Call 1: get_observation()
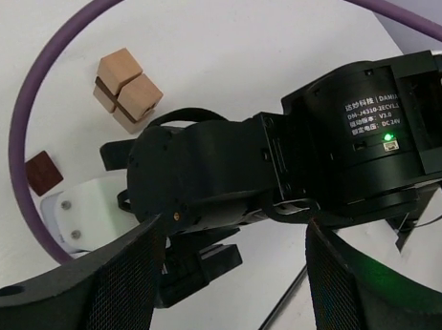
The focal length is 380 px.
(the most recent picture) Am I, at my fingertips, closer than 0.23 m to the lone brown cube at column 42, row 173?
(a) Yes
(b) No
b
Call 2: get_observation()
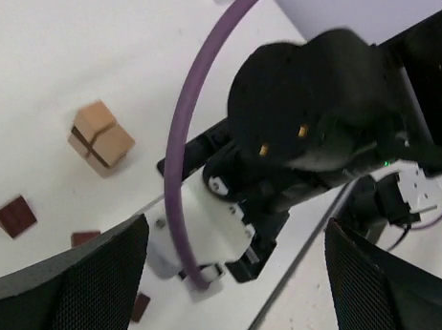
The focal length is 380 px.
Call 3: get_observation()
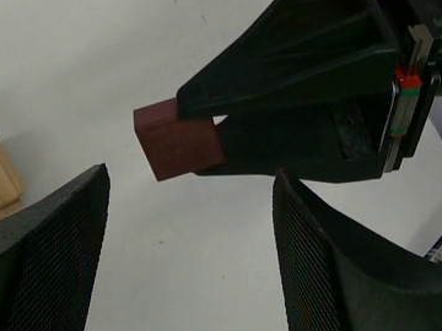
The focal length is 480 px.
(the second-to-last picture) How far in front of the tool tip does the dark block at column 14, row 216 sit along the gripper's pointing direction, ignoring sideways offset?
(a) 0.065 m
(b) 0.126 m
b
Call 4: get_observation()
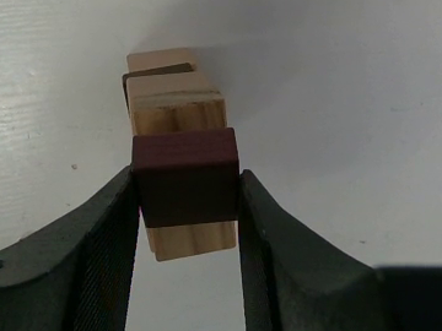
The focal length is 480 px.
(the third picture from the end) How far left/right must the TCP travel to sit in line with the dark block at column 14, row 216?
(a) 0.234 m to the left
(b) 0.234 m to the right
a
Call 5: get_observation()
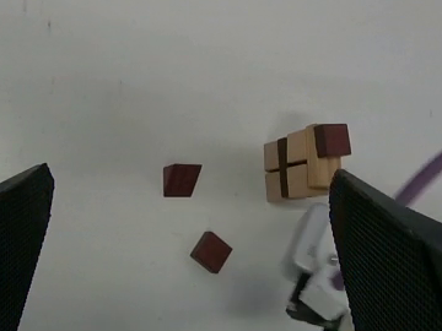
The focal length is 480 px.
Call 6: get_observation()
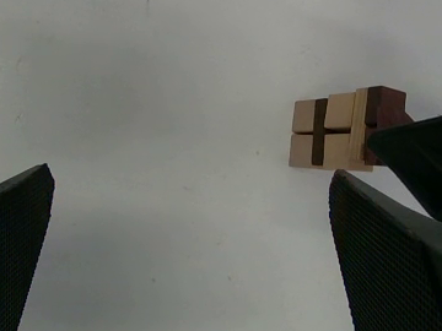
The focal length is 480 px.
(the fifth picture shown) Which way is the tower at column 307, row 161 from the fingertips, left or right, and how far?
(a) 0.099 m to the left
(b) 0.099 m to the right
b
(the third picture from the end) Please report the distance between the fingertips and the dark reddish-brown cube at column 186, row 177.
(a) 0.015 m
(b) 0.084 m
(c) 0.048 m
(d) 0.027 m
a
